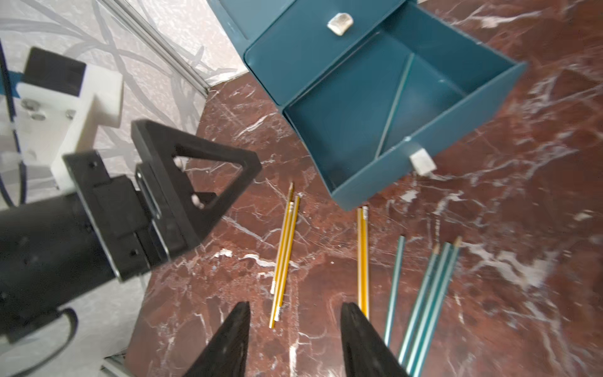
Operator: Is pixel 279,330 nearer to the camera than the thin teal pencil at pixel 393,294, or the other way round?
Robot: The thin teal pencil at pixel 393,294.
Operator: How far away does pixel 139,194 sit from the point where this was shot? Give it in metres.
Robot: 0.118 meters.
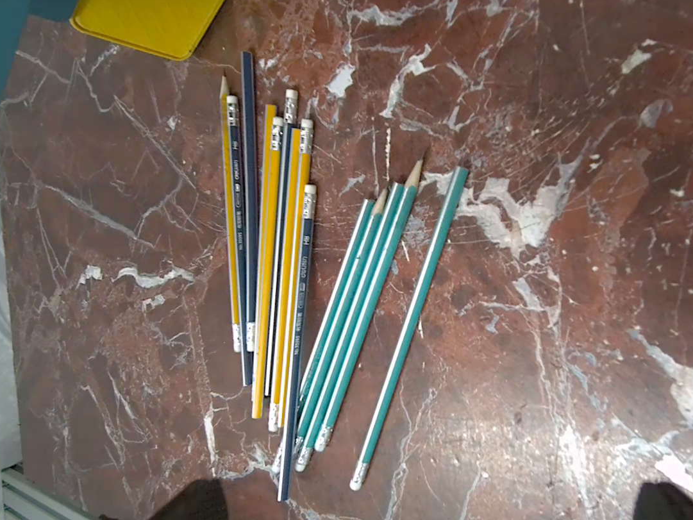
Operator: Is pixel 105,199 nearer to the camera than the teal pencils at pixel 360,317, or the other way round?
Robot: The teal pencils at pixel 360,317.
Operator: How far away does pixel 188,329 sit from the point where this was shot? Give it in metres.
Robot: 0.377 meters.
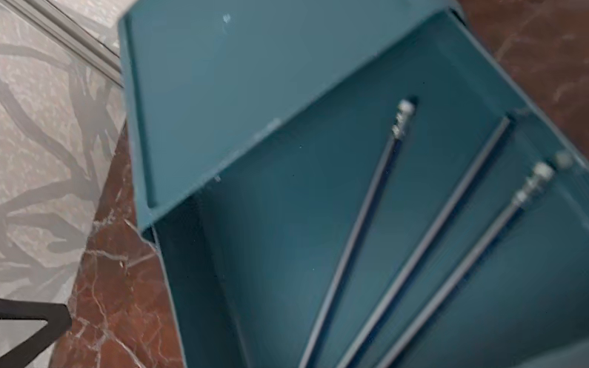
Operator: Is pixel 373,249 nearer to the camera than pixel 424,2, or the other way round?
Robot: Pixel 424,2.
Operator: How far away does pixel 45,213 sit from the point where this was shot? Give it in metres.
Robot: 0.704 meters.
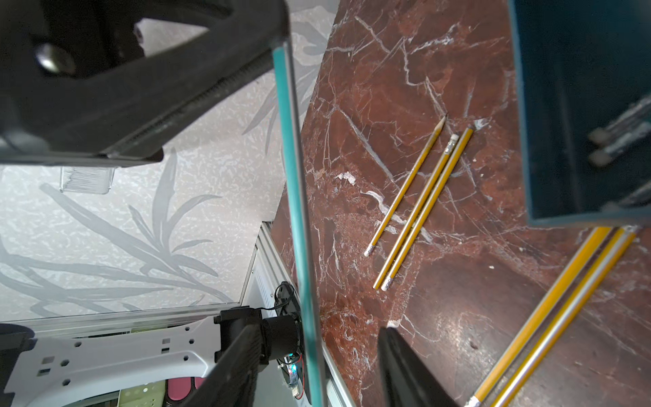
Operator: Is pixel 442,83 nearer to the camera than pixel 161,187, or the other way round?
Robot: Pixel 442,83.
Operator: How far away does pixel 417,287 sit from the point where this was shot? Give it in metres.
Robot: 0.250 meters.
